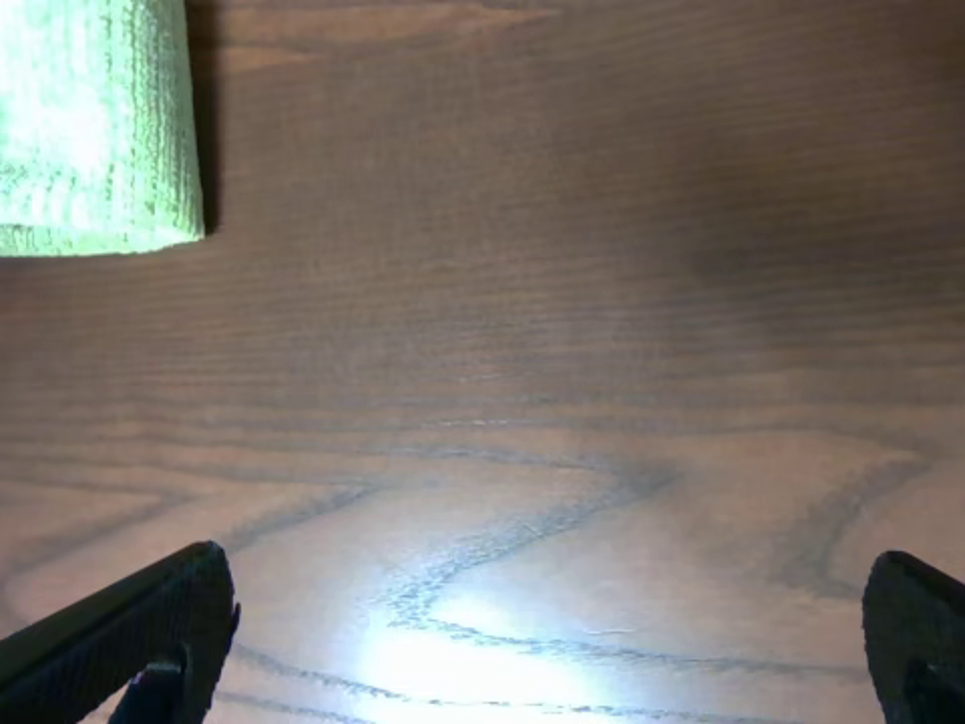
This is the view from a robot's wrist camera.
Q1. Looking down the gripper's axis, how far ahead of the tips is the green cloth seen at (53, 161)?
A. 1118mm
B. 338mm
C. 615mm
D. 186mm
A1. D. 186mm

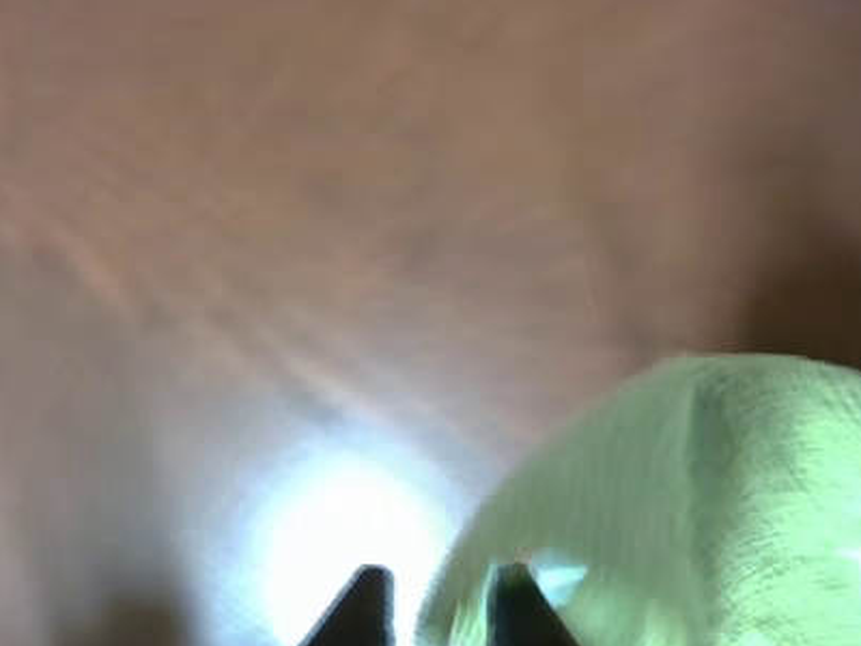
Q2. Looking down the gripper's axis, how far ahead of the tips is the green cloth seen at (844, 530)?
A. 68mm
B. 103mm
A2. B. 103mm

